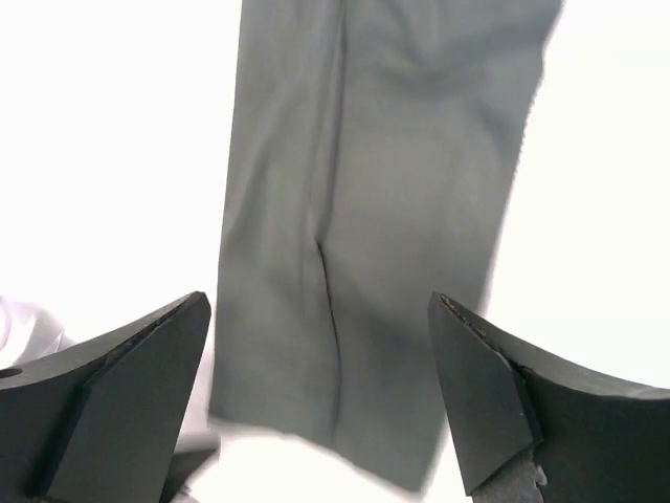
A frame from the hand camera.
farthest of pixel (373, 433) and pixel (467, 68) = pixel (373, 433)
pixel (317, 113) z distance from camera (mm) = 289
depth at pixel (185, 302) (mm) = 131
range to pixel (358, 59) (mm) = 274
